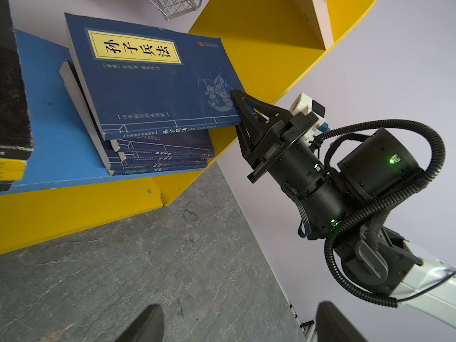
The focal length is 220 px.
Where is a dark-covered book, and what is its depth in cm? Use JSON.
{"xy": [157, 77], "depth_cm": 24.2}
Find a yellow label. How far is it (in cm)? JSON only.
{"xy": [114, 46], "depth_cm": 22.8}
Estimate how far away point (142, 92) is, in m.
0.227
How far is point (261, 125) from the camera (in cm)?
25.9
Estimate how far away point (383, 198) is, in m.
0.235
